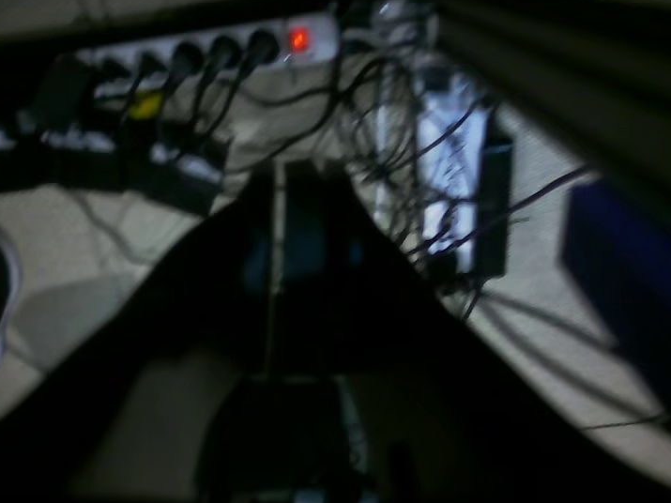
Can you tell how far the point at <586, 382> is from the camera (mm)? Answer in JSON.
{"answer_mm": 962}

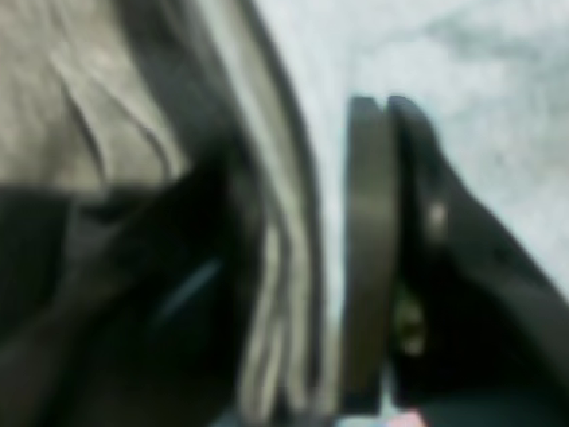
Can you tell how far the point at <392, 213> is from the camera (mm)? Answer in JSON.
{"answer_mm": 97}

